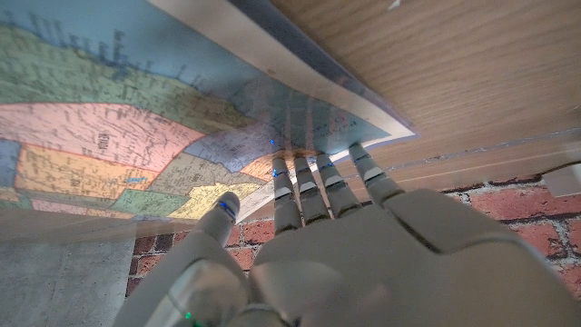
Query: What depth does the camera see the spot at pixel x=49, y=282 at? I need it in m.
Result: 0.644 m
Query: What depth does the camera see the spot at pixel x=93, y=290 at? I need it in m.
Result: 0.735 m
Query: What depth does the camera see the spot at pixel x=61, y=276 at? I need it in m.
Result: 0.668 m
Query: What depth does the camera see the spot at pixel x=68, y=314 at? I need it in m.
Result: 0.668 m
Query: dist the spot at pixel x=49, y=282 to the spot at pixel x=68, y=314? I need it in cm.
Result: 11.7 cm
